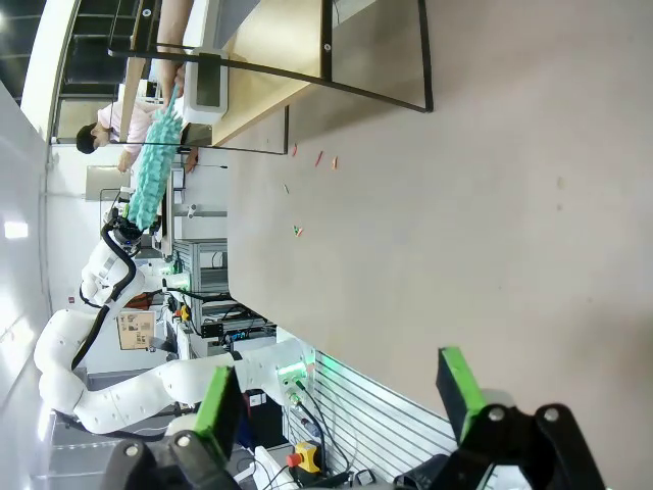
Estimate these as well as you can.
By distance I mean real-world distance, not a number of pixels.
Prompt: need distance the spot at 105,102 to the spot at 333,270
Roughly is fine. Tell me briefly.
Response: Around 605 centimetres, point to point.

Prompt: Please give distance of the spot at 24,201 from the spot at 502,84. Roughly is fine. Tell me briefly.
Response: roughly 516 centimetres

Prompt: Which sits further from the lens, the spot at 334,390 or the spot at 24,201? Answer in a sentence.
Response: My answer is the spot at 24,201.

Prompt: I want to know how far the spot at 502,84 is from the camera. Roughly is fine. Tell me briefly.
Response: Depth: 33 centimetres.

